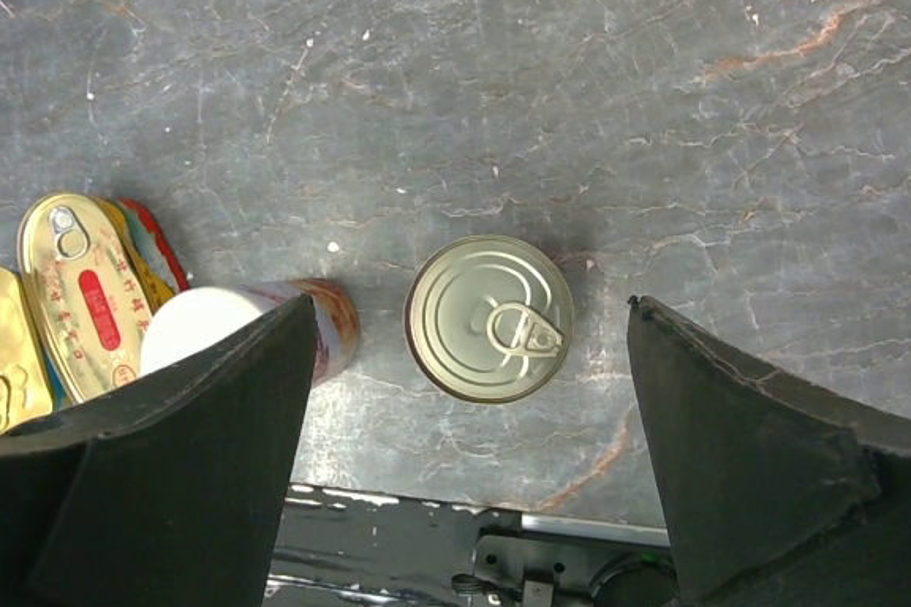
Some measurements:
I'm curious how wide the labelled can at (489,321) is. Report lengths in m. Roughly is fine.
The labelled can at (489,321) is approximately 0.07 metres in width.
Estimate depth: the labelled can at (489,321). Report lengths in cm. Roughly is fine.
The labelled can at (489,321) lies at roughly 27 centimetres from the camera.
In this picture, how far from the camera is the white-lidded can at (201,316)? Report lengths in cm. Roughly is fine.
The estimated depth of the white-lidded can at (201,316) from the camera is 27 centimetres.
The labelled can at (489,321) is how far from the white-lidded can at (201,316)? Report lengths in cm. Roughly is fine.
distance from the white-lidded can at (201,316) to the labelled can at (489,321) is roughly 13 centimetres
